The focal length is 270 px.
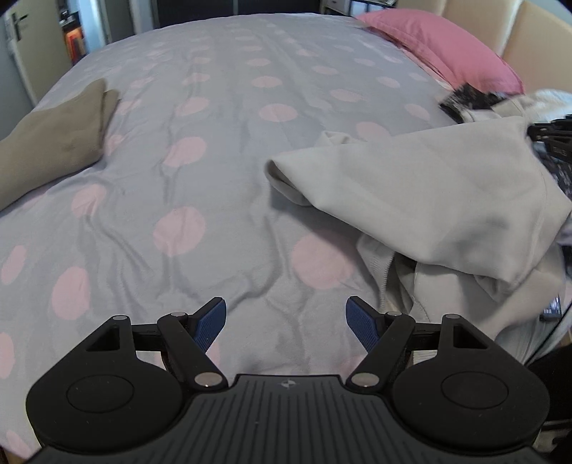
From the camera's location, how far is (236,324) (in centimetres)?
25.4

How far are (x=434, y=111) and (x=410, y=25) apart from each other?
67.0 cm

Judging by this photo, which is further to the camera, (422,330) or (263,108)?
(263,108)

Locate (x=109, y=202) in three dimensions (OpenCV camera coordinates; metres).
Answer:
(-0.255, -0.049, 0.326)

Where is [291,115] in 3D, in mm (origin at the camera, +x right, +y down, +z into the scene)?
(12, -223, 460)

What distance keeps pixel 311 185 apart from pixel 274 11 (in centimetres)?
259.7

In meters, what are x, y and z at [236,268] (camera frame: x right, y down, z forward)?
(-0.053, 0.035, 0.286)

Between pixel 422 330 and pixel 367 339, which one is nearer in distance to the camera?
pixel 422 330

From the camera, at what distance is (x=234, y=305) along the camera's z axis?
0.866 ft

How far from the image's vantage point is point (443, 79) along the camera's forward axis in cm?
69.5

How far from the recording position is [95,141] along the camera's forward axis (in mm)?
347

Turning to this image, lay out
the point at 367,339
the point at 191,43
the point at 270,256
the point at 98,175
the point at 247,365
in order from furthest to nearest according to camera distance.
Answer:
1. the point at 191,43
2. the point at 98,175
3. the point at 270,256
4. the point at 247,365
5. the point at 367,339

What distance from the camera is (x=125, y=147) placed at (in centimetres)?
39.6

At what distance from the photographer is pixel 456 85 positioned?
0.671m

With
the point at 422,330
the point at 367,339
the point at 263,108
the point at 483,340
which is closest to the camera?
the point at 483,340

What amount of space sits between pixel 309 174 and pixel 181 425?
0.238 meters

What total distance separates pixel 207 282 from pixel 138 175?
216 millimetres

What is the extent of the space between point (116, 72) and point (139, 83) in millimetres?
243

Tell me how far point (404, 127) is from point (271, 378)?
552 millimetres

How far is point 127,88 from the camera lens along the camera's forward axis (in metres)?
0.550

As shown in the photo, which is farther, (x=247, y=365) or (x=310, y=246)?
(x=310, y=246)

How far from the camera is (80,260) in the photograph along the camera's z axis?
0.898 feet

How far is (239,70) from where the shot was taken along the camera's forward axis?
584 mm
